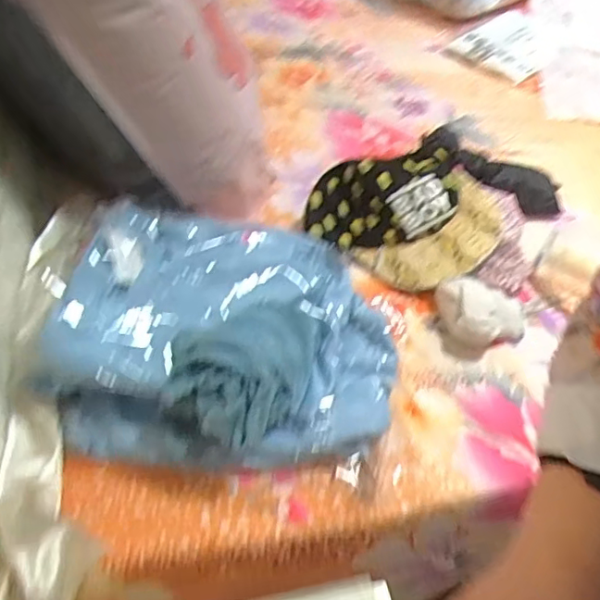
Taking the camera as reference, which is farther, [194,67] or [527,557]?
[194,67]

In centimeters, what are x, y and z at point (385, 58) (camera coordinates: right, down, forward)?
(18.3, -51.5, 125.4)

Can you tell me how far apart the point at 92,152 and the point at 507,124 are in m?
0.759

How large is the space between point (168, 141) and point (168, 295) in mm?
211

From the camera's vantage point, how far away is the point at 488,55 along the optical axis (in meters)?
1.301

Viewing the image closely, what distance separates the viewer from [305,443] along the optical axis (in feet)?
1.830

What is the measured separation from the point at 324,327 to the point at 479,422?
19.1cm

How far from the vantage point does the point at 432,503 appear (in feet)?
1.848

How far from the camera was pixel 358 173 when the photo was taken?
0.795 m

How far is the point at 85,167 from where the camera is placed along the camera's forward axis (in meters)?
0.788

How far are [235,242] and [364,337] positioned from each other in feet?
0.595

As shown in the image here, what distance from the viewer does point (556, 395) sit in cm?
34.1

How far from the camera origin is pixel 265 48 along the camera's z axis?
1.224 meters

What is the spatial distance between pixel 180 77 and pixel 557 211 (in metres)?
0.587

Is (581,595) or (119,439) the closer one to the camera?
(581,595)

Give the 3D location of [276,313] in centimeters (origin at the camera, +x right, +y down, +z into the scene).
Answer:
(-2.5, 1.4, 61.4)

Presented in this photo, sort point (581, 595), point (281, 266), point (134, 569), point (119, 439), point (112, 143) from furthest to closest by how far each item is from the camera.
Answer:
point (112, 143) > point (281, 266) > point (119, 439) > point (134, 569) > point (581, 595)

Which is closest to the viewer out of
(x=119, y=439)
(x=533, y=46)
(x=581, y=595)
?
(x=581, y=595)

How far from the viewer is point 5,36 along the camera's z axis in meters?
0.618

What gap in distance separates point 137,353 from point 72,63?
0.330 meters

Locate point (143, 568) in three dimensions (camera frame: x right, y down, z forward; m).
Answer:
(-0.133, 0.226, 0.497)

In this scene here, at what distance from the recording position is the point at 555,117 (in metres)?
1.161

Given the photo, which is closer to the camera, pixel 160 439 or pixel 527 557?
pixel 527 557
